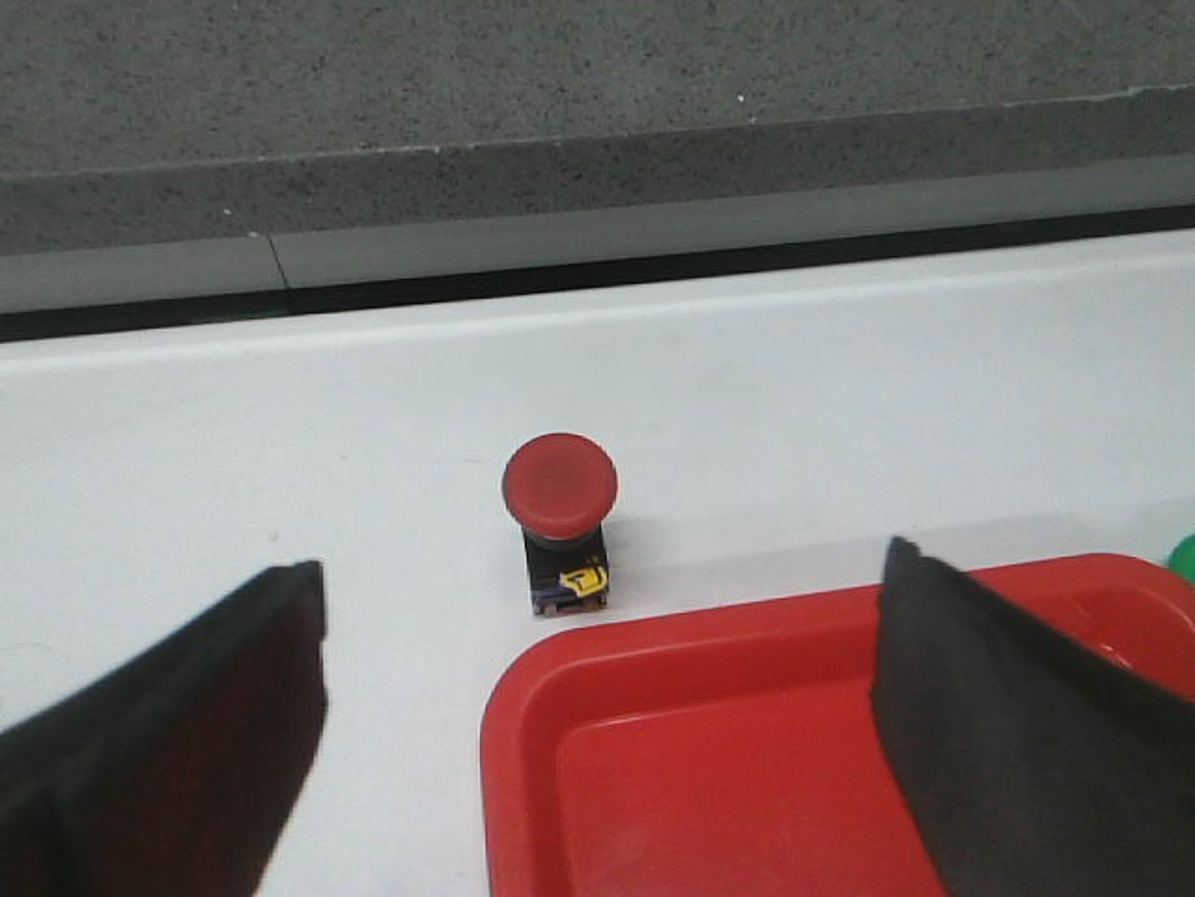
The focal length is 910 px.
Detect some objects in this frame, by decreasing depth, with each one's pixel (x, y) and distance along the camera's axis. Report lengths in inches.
red plastic tray: [734, 750], 12.8 in
small bottle with red cap: [561, 488], 11.8 in

